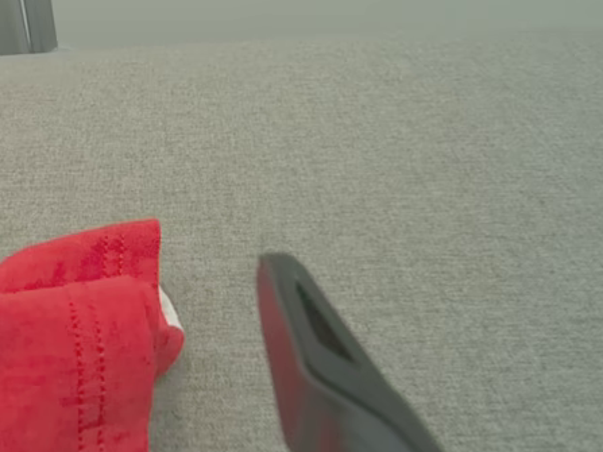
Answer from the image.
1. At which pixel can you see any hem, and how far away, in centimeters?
(100, 386), 14.9 cm
